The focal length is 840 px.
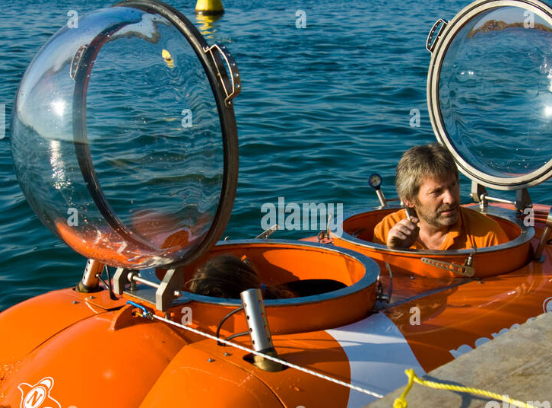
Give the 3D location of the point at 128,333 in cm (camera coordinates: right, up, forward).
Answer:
(-61, -53, 345)

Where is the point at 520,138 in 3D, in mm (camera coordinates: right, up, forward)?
(1384, 368, 4743)

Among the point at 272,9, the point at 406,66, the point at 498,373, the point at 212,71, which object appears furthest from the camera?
the point at 272,9

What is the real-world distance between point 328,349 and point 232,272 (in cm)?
58

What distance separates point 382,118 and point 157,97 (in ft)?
27.2

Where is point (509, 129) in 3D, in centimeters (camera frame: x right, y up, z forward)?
(133, 42, 478)

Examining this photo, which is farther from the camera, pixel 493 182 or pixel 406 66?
pixel 406 66

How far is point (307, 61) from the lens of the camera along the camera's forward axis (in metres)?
15.4

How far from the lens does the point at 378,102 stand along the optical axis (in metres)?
11.9

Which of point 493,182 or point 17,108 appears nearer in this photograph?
point 17,108

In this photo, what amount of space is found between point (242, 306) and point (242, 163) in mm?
5747

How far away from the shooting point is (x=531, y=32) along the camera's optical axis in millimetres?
4616

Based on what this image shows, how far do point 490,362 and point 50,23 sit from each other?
2308 cm

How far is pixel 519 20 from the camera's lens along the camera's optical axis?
4649 mm

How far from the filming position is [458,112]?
4935mm

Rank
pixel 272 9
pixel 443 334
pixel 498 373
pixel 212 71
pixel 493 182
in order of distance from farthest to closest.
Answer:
pixel 272 9 > pixel 493 182 > pixel 443 334 > pixel 212 71 > pixel 498 373

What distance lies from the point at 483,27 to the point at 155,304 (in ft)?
8.59

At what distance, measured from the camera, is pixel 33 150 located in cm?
295

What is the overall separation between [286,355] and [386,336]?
0.47 meters

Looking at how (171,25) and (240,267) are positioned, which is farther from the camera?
(240,267)

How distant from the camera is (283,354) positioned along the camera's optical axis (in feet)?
10.3

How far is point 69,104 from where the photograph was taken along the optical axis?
288cm

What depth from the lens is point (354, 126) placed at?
1049 cm
